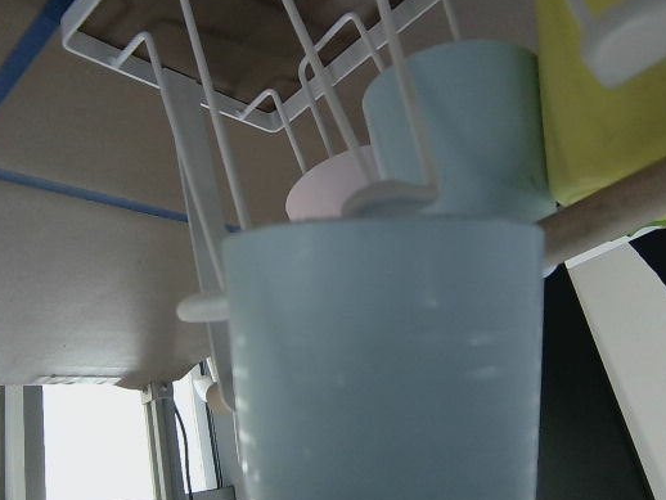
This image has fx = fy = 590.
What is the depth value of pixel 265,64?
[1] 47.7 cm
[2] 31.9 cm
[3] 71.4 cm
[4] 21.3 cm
2
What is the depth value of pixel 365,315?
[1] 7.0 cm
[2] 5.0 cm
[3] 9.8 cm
3
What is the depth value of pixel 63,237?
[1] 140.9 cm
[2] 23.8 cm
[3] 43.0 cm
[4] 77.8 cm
3
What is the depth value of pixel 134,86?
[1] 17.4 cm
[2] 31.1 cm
2
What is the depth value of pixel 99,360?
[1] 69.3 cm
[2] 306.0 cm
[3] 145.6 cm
1
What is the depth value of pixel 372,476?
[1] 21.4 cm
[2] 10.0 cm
2
